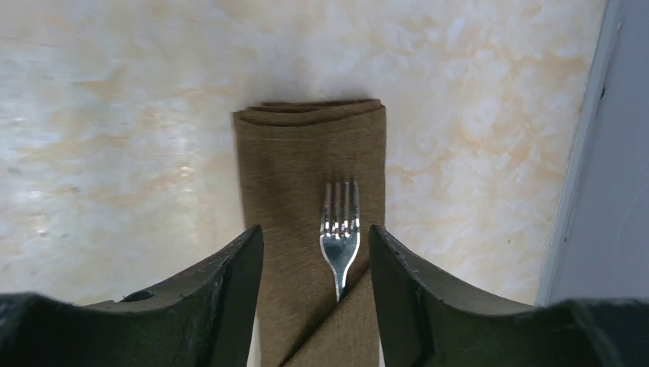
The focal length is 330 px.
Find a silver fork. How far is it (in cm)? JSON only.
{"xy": [339, 231], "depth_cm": 19.7}
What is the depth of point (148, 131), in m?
0.18
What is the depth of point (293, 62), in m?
0.18
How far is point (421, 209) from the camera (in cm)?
22.2
